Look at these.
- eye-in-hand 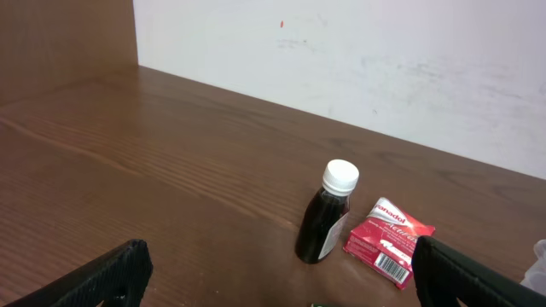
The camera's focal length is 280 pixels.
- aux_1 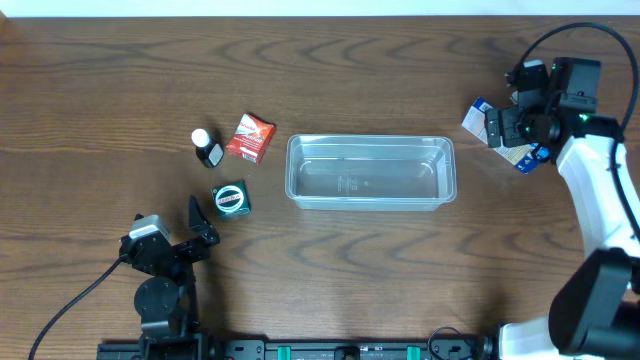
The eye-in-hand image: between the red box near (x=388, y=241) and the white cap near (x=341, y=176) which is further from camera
the red box
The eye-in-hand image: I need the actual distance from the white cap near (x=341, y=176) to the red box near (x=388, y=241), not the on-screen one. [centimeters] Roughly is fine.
10 cm
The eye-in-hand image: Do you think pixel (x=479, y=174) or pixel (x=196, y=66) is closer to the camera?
pixel (x=479, y=174)
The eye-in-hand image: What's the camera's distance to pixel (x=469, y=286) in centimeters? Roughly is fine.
7 cm
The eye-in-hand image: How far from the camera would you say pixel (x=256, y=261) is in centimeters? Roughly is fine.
28 cm
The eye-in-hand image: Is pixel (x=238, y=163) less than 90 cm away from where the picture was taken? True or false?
true
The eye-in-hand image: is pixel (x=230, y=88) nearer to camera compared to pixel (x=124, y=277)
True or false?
false
